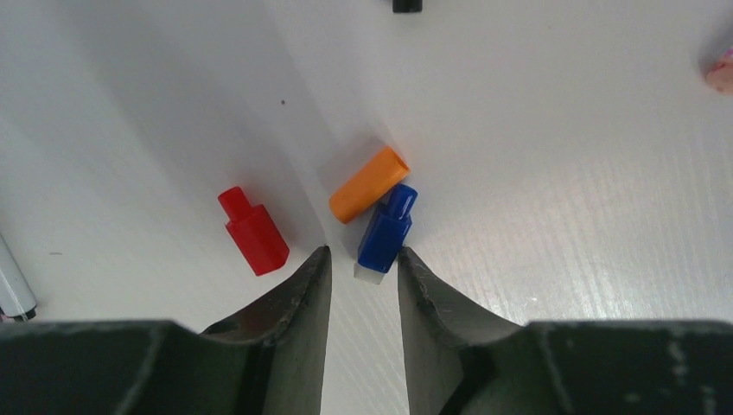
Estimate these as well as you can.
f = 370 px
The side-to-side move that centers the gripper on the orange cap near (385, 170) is 0.008 meters to the right.
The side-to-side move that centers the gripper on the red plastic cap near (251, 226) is 0.041 meters to the left.
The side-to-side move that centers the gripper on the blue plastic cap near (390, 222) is 0.009 meters to the right.
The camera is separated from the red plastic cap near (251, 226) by 0.136 meters.
